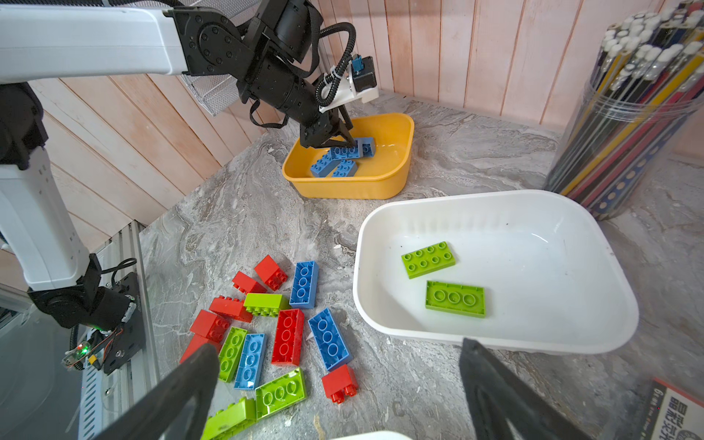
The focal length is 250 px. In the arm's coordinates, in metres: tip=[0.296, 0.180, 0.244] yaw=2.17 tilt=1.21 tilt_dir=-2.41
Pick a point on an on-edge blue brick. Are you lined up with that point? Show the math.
On-edge blue brick: pixel (255, 340)
Spot straight below the gripper: (403, 411)
Error right in the image: about -0.196 m
Error up in the image: about 0.084 m
Image right, in the arm's axes = (cos(yaw), sin(yaw)) = (cos(2.17), sin(2.17)) = (-0.564, 0.826)
Image up, in the arm's axes = (-sin(yaw), cos(yaw)) = (-0.826, -0.564)
Move = error right * image right + error up * image up = -0.196 * (-0.564, 0.826) + 0.084 * (-0.826, -0.564) = (0.041, -0.209) m
Goal = tip + move = (0.296, 0.180) + (0.041, -0.209) = (0.337, -0.029) m
Length of the move = sqrt(0.041^2 + (-0.209)^2) = 0.213 m
Lined up (within 0.02 m)? 0.213 >= 0.02, so no
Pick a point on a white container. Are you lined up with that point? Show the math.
White container: pixel (529, 245)
Spot straight below the gripper: (403, 411)
Error right in the image: about 0.187 m
Error up in the image: about 0.151 m
Image right, in the arm's axes = (cos(yaw), sin(yaw)) = (cos(2.17), sin(2.17)) = (-0.564, 0.826)
Image up, in the arm's axes = (-sin(yaw), cos(yaw)) = (-0.826, -0.564)
Move = error right * image right + error up * image up = 0.187 * (-0.564, 0.826) + 0.151 * (-0.826, -0.564) = (-0.230, 0.069) m
Goal = tip + move = (0.296, 0.180) + (-0.230, 0.069) = (0.066, 0.249) m
Length of the move = sqrt((-0.230)^2 + 0.069^2) = 0.240 m
Lined up (within 0.02 m)? 0.240 >= 0.02, so no
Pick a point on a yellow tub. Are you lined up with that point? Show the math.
Yellow tub: pixel (377, 180)
Spot straight below the gripper: (403, 411)
Error right in the image: about 0.018 m (measured in the arm's xy plane; from this camera angle, the point appears left of the landing spot)
Error up in the image: about 0.266 m
Image right, in the arm's axes = (cos(yaw), sin(yaw)) = (cos(2.17), sin(2.17)) = (-0.564, 0.826)
Image up, in the arm's axes = (-sin(yaw), cos(yaw)) = (-0.826, -0.564)
Move = error right * image right + error up * image up = 0.018 * (-0.564, 0.826) + 0.266 * (-0.826, -0.564) = (-0.230, -0.135) m
Goal = tip + move = (0.296, 0.180) + (-0.230, -0.135) = (0.066, 0.045) m
Length of the move = sqrt((-0.230)^2 + (-0.135)^2) = 0.267 m
Lined up (within 0.02 m)? 0.267 >= 0.02, so no
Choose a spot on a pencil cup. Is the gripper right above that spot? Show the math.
Pencil cup: pixel (619, 138)
Spot straight below the gripper: (403, 411)
Error right in the image: about 0.252 m
Error up in the image: about 0.181 m
Image right, in the arm's axes = (cos(yaw), sin(yaw)) = (cos(2.17), sin(2.17)) = (-0.564, 0.826)
Image up, in the arm's axes = (-sin(yaw), cos(yaw)) = (-0.826, -0.564)
Move = error right * image right + error up * image up = 0.252 * (-0.564, 0.826) + 0.181 * (-0.826, -0.564) = (-0.292, 0.106) m
Goal = tip + move = (0.296, 0.180) + (-0.292, 0.106) = (0.004, 0.286) m
Length of the move = sqrt((-0.292)^2 + 0.106^2) = 0.311 m
Lined up (within 0.02 m)? 0.311 >= 0.02, so no
